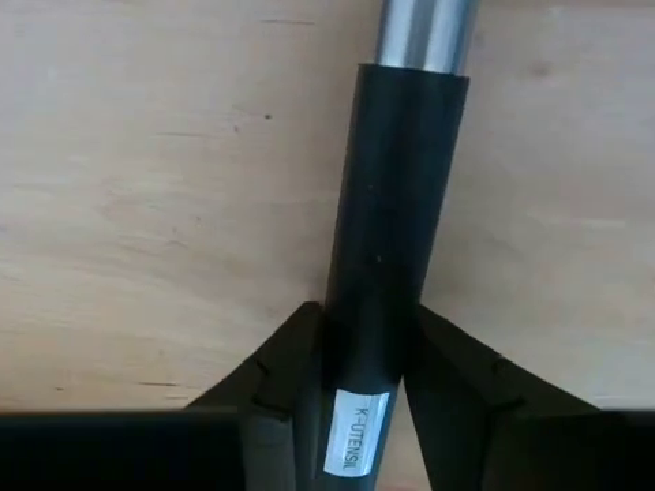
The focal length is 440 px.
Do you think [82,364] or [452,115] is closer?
[452,115]

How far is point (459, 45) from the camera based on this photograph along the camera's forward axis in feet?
0.240

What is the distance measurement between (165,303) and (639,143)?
0.359 ft

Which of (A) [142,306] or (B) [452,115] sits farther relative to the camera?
(A) [142,306]

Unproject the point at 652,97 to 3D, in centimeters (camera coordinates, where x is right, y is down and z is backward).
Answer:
(6.3, -2.8, -8.5)

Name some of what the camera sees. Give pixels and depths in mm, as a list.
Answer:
- silver shaft [426, 32]: 70 mm
- black handle [381, 340]: 86 mm

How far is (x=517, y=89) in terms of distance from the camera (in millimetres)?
86

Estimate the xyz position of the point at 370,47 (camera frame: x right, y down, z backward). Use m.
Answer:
(0.008, -0.039, -0.086)

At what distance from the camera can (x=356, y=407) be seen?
0.090 meters

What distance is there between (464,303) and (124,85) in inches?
3.48

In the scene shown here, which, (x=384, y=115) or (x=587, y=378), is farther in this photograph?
(x=587, y=378)

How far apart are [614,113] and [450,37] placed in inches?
1.57

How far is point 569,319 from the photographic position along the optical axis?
102 mm

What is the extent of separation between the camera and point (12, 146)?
0.321ft

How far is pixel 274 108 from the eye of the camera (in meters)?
0.091

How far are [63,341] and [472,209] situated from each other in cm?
10.7

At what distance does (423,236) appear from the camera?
3.23 inches

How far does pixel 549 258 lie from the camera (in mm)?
97
